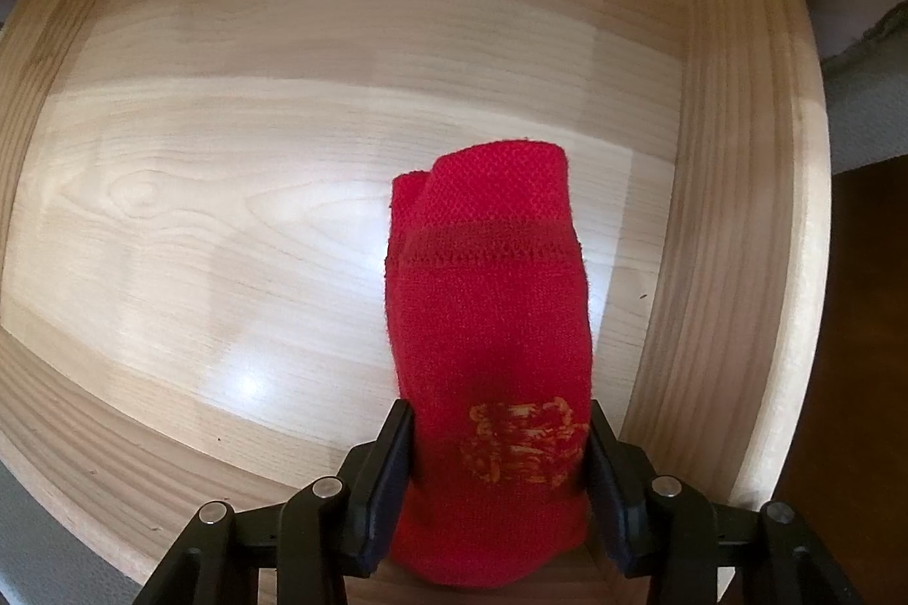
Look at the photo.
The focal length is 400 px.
**What distance separates the red underwear from the camera (inches)?**
3.3

**In the real world, how wide is the red underwear (inches)?**
1.8

